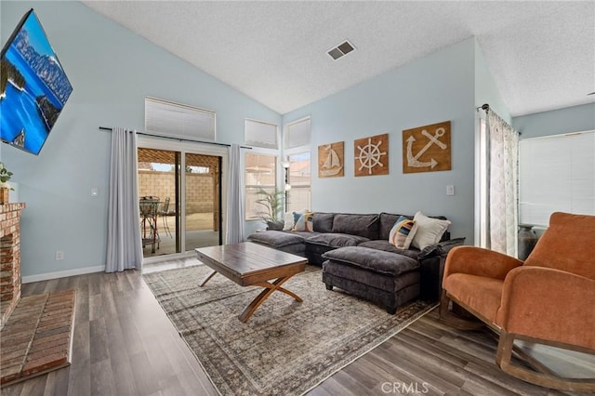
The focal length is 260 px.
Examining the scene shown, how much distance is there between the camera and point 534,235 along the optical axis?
4090 mm

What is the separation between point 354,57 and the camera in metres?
3.77

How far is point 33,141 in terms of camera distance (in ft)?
9.10

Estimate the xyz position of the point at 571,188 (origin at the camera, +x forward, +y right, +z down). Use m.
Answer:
(3.86, 4.06, -0.14)

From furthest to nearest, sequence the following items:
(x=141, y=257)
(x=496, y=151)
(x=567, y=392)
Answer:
(x=141, y=257)
(x=496, y=151)
(x=567, y=392)

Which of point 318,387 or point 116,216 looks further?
point 116,216

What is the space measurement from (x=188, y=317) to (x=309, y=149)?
3.94 metres

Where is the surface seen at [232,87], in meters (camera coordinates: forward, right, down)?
(5.24, -1.30, -2.22)

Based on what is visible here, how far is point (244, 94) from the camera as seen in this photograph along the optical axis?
541 centimetres

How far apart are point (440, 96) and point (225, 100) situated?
3.77 metres

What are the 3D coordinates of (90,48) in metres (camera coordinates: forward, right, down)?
(3.77, -2.99, -2.16)

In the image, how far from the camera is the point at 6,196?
241 centimetres

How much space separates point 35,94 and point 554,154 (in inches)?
263

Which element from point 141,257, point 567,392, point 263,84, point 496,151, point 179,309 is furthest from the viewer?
point 263,84

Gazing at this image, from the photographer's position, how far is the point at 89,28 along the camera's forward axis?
148 inches

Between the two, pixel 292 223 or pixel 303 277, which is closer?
pixel 303 277

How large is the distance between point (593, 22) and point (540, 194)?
251 cm

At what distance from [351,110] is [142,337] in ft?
13.9

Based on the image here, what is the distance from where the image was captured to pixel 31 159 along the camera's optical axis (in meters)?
3.39

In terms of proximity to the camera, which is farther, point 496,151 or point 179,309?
point 496,151

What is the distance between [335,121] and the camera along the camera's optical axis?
4879mm

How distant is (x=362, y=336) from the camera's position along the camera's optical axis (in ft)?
6.64

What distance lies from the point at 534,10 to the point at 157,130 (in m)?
5.06
